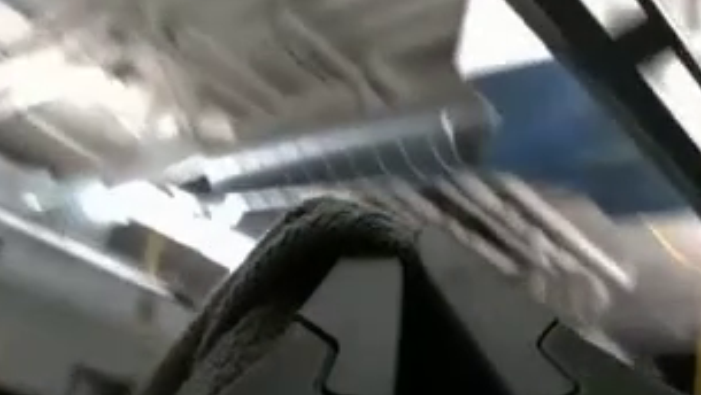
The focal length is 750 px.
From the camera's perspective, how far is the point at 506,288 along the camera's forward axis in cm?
8.2

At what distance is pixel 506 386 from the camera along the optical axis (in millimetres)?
63

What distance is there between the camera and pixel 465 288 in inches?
3.25

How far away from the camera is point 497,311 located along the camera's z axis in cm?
7.7
